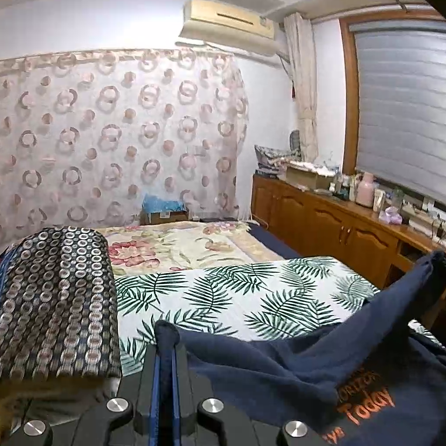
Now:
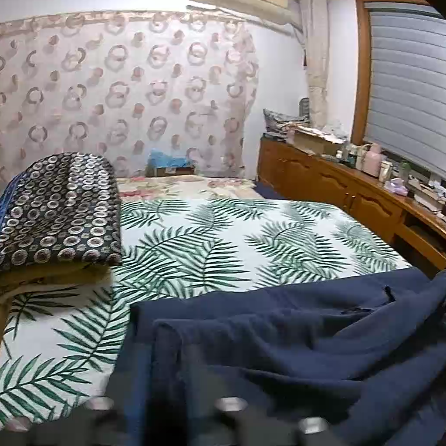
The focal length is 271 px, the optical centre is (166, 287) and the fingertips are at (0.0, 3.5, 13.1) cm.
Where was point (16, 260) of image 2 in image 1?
[14, 377]
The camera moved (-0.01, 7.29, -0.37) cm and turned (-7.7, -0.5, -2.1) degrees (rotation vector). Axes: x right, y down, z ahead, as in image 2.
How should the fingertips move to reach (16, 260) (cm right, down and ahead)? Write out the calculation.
Match in image 1: (14, 377)
Lens distortion: too large to triangulate
Depth by eye ≈ 22.2 cm
Right of the camera ≈ -13.9 cm
Down from the camera ≈ -2.5 cm
Offset = (right, down, depth) − fingertips = (-13.9, -2.5, 22.2) − (0.0, 3.5, 13.1) = (-13.9, -6.0, 9.1) cm
Would the fingertips close on that exact spot? no
